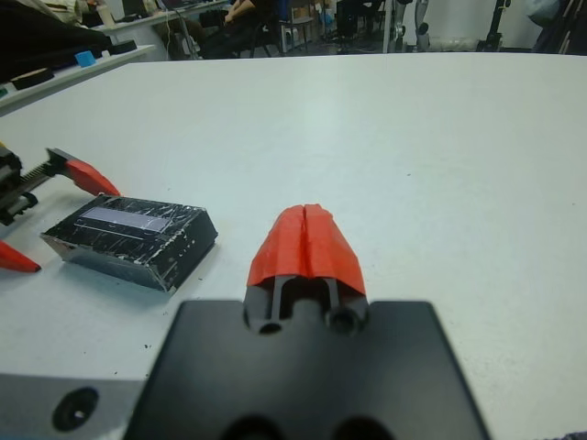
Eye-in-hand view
Checking: how far is pixel (309, 78) from my camera right now?
Answer:
51.2 centimeters from the camera.
Determine the additional camera distance of pixel (253, 86) over pixel (43, 223).
Answer:
That's about 26.3 centimeters.
From the camera, how far is pixel (227, 267)?
Answer:
18.2 centimeters.
What's the z-distance of pixel (559, 228) from the camera?
Answer:
17.6 centimeters.
Checking: how far is pixel (189, 242) from my camera right now?
Answer:
That's 17.8 centimeters.
Not the pixel distance, the real one: how far is pixel (565, 166) from pixel (253, 86)?
Answer:
I'd say 48.0 centimeters.
Check whether the distance from the camera to pixel (565, 166) exceeds 40 centimeters.
Answer:
no
Give me the direct distance from pixel (309, 78) to pixel (227, 267).
Answer:
roughly 46.3 centimeters
